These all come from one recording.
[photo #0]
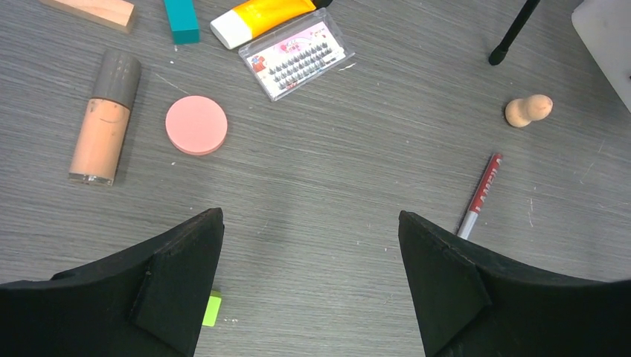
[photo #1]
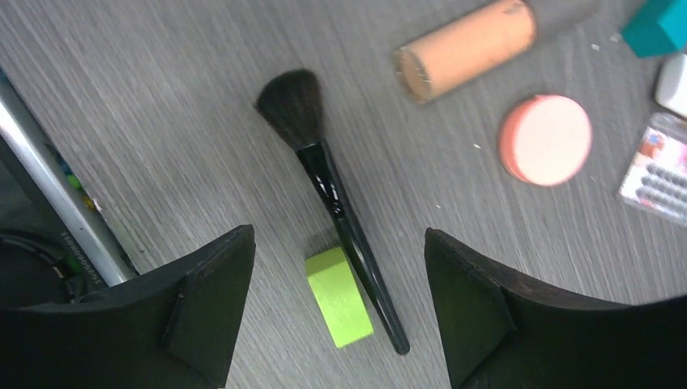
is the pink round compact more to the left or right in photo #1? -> right
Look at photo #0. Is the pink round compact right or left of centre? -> left
